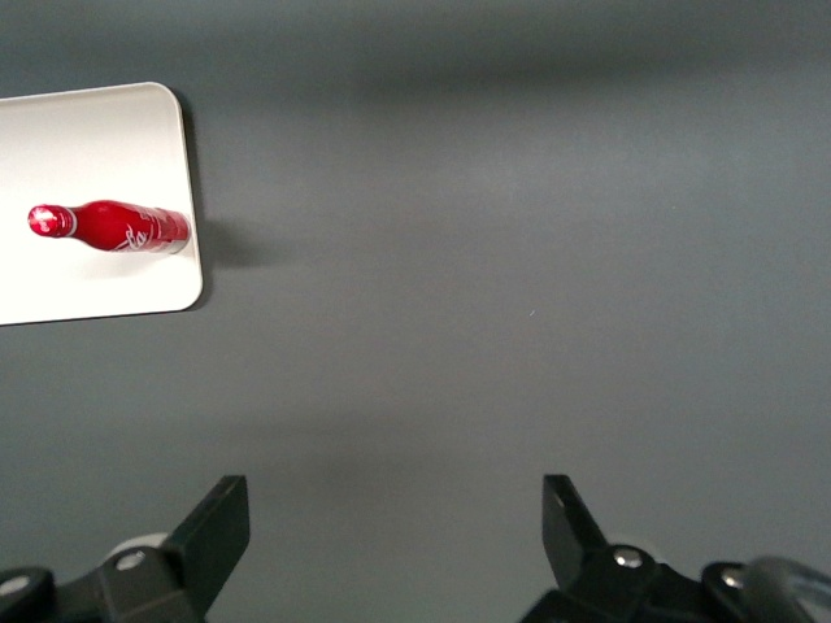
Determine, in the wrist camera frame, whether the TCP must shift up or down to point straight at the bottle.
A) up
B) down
A
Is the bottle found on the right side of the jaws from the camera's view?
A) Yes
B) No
B
